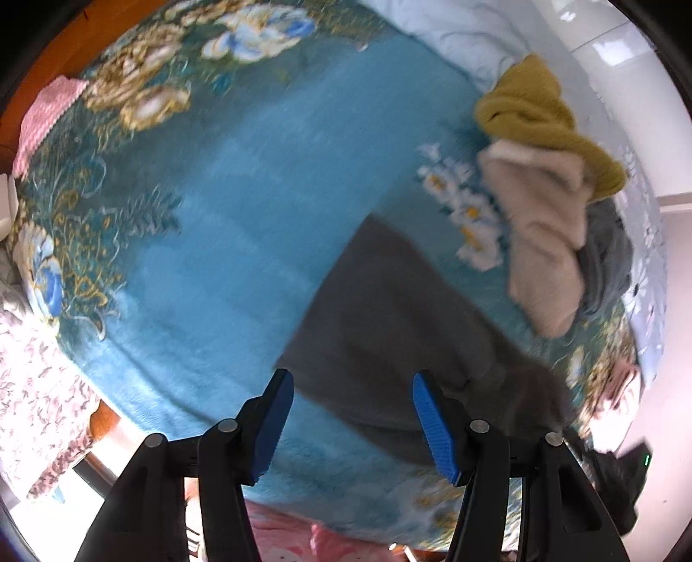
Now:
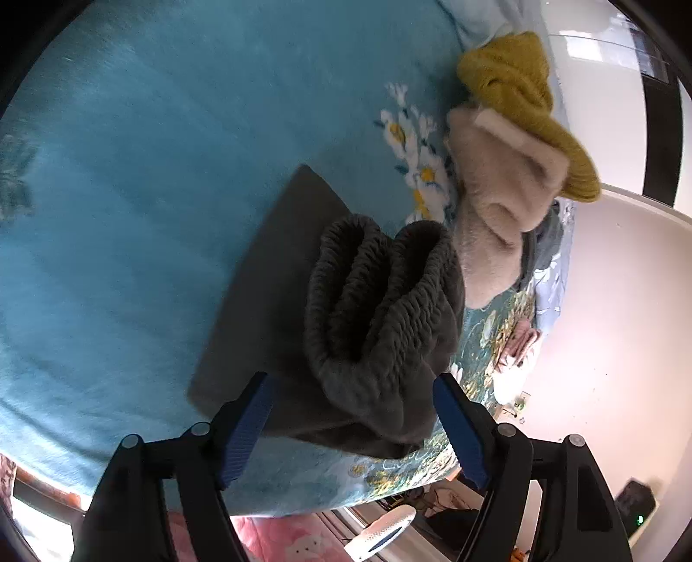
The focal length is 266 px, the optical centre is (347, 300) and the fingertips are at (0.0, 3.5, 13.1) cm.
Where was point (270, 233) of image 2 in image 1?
[347, 259]
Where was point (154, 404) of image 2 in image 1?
[243, 372]
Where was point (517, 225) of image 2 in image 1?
[559, 237]
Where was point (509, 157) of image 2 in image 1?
[532, 176]
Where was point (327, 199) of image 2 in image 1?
[389, 238]
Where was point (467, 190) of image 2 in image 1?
[508, 217]
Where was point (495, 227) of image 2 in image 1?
[539, 244]
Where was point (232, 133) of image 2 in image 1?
[311, 194]
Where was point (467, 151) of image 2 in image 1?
[497, 183]
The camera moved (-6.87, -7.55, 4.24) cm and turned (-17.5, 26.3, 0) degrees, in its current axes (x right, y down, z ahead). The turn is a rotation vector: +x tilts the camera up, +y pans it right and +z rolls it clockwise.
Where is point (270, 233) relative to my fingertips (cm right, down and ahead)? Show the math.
Match in image 1: (347, 259)
Lens distortion: small
Corrected for the turn = (347, 259) rotated by (17.5, -26.3, 0) degrees = (207, 156)
Shift in y = 156 - 233 = -77 px
Pixels from centre = 156 - 300 = -144 px
Depth = (focal length × move down - pixels from centre × move ahead) / shift = (266 × (-7.55) - (-144) × 4.24) / (-77) = (-2008.3 - (-610.56)) / (-77) = -1397.74 / (-77) = 18.2 cm
Right of the camera ≈ -5.6 cm
Down from the camera ≈ -4.8 cm
Offset = (right, down, depth) - fingertips = (-5.6, -4.8, 18.2) - (0.0, 3.5, 13.1) = (-5.6, -8.3, 5.1) cm
Between the fingers? no
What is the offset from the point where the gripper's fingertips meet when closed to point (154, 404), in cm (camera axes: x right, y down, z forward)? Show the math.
Match in image 1: (243, 372)
Lens distortion: too large to triangulate
Estimated depth ≈ 16.0 cm
Right of the camera ≈ -15.6 cm
Down from the camera ≈ 8.4 cm
Offset = (right, down, depth) - fingertips = (-15.6, 8.4, 16.0) - (0.0, 3.5, 13.1) = (-15.6, 4.9, 2.9) cm
Between the fingers? no
